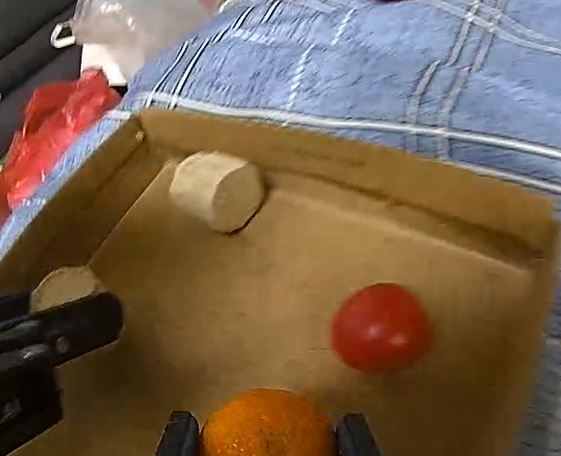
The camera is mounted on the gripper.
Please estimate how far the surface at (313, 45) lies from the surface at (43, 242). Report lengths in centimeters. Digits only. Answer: 18.0
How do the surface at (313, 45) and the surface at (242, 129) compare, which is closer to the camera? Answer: surface at (242, 129)
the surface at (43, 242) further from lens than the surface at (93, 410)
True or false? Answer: true
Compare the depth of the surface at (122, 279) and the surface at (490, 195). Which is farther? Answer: surface at (122, 279)
